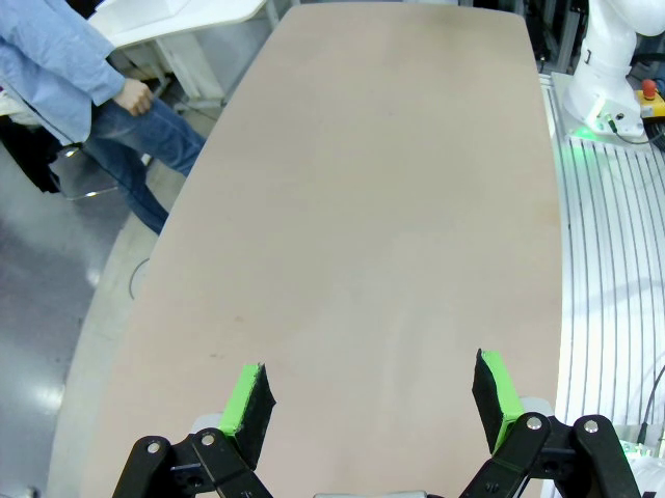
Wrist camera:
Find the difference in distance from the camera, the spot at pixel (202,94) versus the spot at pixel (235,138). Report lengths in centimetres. 145.9 cm
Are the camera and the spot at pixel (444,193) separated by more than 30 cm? yes
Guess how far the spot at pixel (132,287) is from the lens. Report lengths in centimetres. 166.3 cm
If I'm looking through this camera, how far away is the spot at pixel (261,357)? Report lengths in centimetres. 46.0 cm
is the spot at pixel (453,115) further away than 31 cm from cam yes
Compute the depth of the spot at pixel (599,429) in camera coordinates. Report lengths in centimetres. 7.5 cm
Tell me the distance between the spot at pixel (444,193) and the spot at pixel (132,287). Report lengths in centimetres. 163.2 cm
